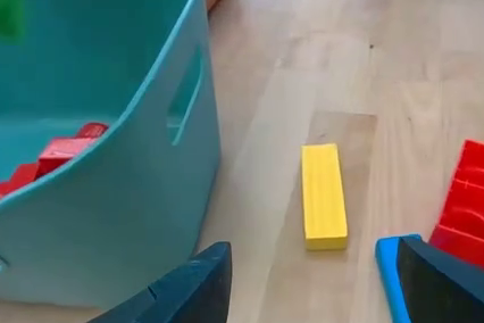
Before I do anything, I need to know how wide the yellow bar at (324, 196) is. Answer in cm. Format: JSON
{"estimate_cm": 2.5}

How far apart, point to point, are the yellow bar at (324, 196) and the red block at (483, 207) (cm)? Format: JSON
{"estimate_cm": 8.3}

I'd like the distance from the camera to the yellow bar at (324, 196). Answer in cm. Format: JSON
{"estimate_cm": 21.9}

